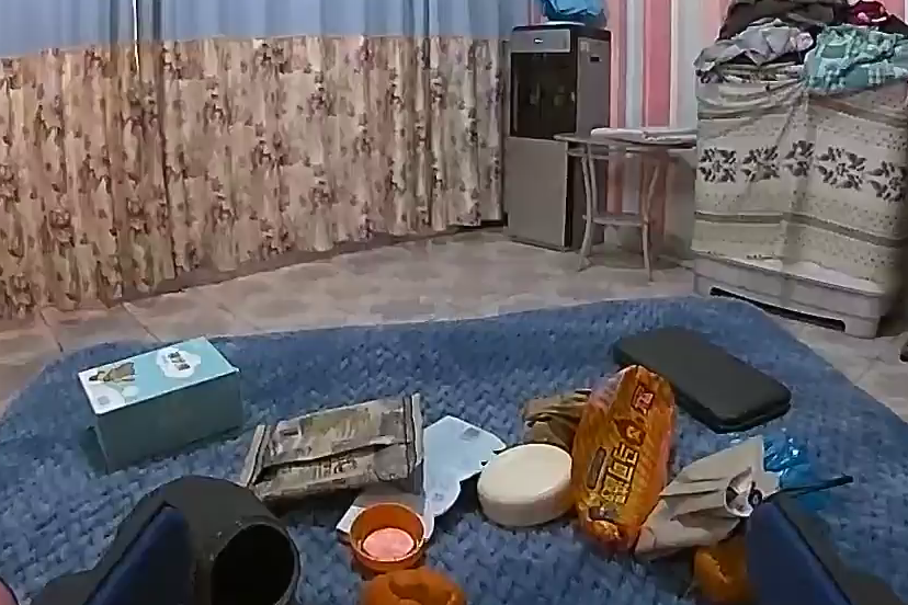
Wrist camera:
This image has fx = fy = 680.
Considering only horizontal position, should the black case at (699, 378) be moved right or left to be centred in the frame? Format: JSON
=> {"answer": "left"}
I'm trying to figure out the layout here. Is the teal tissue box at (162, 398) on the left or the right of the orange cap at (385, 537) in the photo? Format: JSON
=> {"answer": "left"}
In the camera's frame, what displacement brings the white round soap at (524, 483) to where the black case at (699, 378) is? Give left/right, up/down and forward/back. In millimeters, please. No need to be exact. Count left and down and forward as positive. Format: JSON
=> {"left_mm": -153, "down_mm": -47, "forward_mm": 136}
